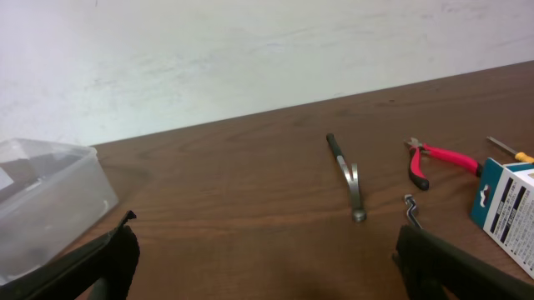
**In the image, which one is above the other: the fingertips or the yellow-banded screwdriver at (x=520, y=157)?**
the yellow-banded screwdriver at (x=520, y=157)

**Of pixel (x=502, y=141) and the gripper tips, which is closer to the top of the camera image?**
pixel (x=502, y=141)

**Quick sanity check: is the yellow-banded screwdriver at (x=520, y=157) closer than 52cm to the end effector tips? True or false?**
true

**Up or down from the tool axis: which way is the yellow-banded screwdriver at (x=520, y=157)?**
down

